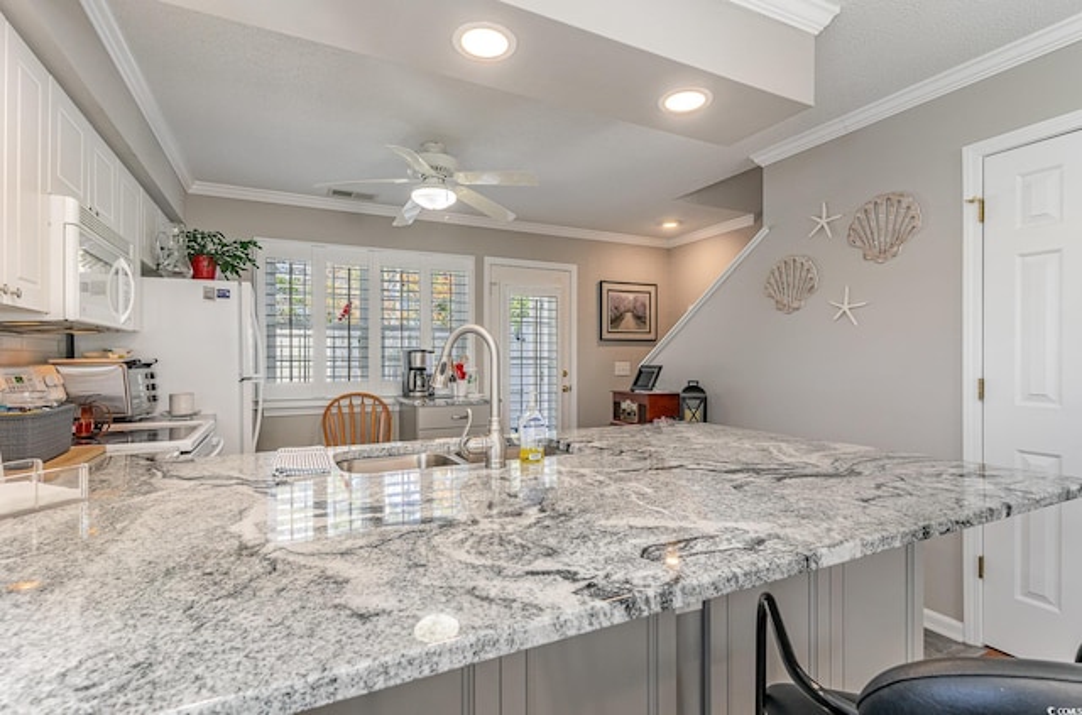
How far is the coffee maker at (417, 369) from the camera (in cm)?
437.9
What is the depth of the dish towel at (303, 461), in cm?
148.2
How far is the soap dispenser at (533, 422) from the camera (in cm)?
157.2
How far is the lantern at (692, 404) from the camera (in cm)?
367.4
